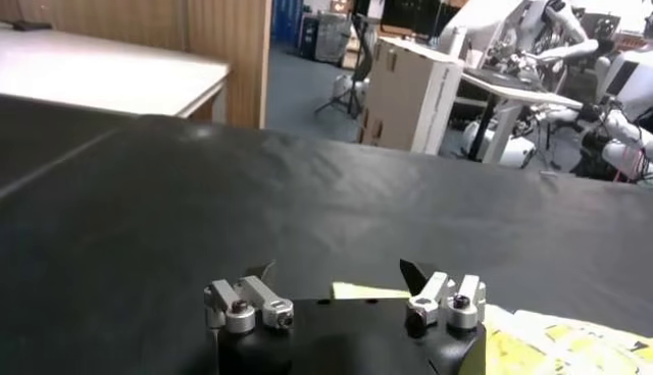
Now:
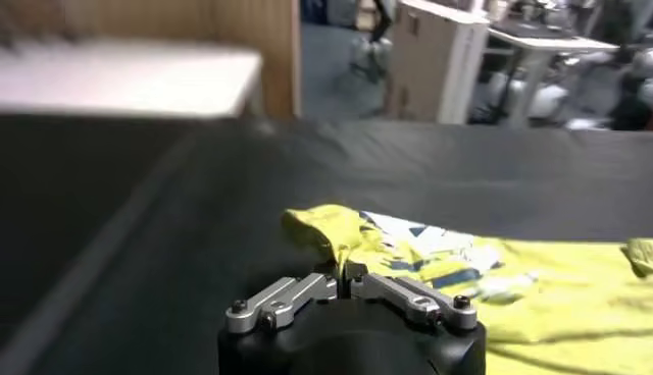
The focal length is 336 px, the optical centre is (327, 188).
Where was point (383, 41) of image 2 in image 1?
[365, 80]
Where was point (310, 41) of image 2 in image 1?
[294, 71]
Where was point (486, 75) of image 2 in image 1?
[461, 124]
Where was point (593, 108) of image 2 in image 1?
[559, 164]
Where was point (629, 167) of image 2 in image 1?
[604, 217]
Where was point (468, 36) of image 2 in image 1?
[443, 75]
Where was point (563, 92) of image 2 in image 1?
[532, 145]
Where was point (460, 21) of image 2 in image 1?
[436, 59]
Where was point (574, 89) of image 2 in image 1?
[542, 144]
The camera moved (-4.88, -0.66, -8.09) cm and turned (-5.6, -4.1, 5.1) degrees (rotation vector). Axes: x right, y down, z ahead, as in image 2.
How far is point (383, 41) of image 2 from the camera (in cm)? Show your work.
In image 1: (365, 80)
Lens distortion: small
With the camera's turn undone = (365, 80) rotated by (5.6, 4.1, -5.1) degrees = (380, 37)
Shift in y = 37 - 41 = -4 px, too small to triangulate
Estimated depth ≈ 379.0 cm
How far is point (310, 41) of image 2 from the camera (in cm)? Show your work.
In image 1: (294, 71)
Lens distortion: small
With the camera's turn undone = (294, 71) rotated by (5.6, 4.1, -5.1) degrees = (305, 36)
Shift in x = 305 - 310 = -5 px, too small to triangulate
Estimated depth ≈ 489.8 cm
